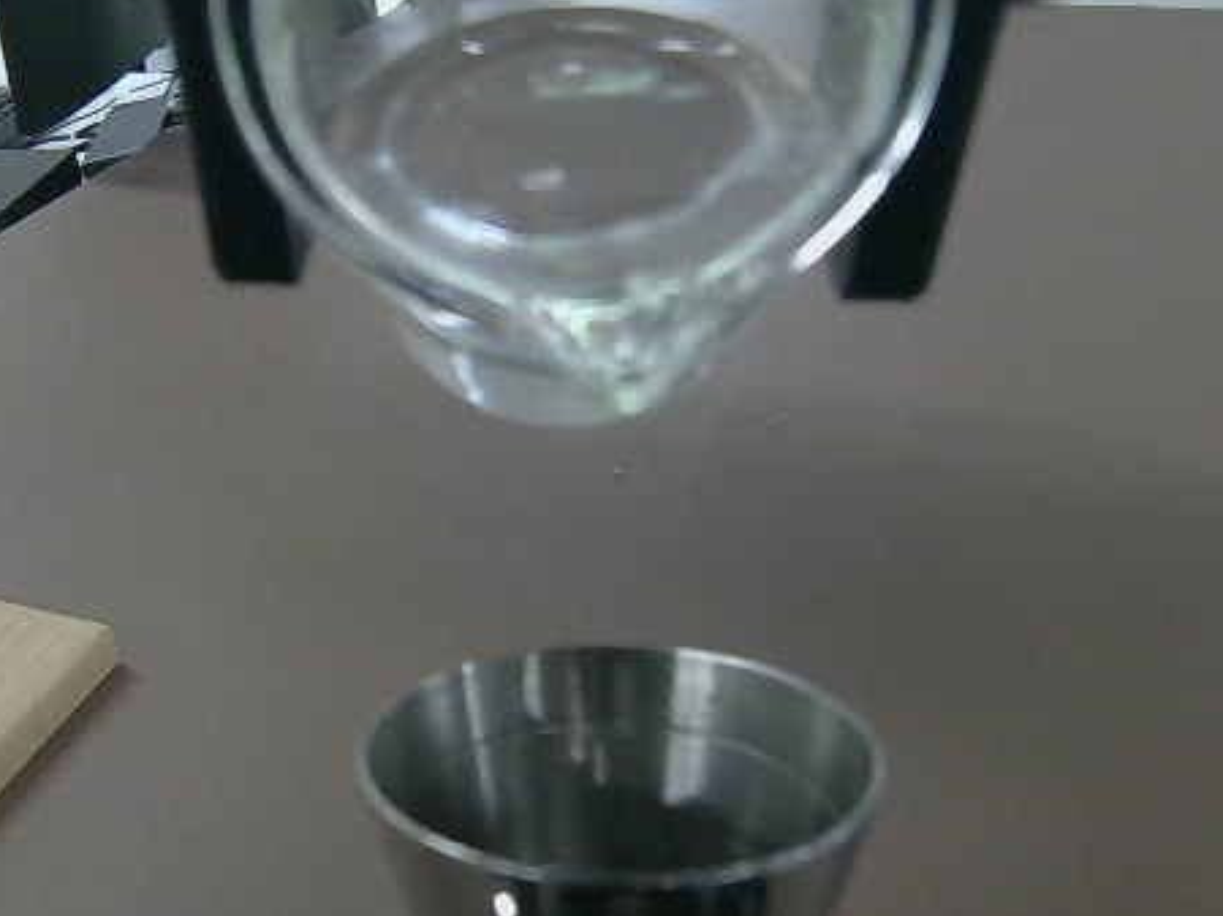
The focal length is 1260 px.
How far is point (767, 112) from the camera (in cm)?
8.8
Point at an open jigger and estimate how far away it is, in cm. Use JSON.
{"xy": [621, 849], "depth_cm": 14.5}
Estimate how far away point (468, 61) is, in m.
0.089
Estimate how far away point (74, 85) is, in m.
0.914
